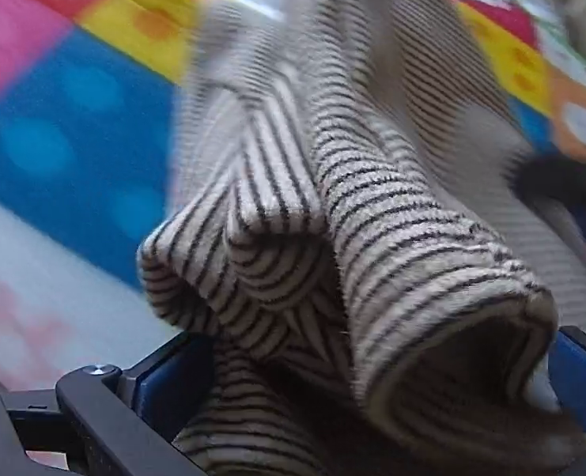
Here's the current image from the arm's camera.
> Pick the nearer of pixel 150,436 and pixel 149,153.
Pixel 150,436 is in front.
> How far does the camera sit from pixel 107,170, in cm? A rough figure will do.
Looks like 20 centimetres.
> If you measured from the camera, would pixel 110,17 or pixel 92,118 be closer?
Pixel 92,118, it seems.
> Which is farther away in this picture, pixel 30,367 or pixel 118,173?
pixel 118,173
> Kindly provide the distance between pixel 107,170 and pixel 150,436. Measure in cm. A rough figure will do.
I get 13 centimetres.
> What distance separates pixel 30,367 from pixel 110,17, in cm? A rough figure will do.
I get 17 centimetres.
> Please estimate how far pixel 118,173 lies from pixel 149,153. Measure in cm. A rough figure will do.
Best guess: 2 centimetres.
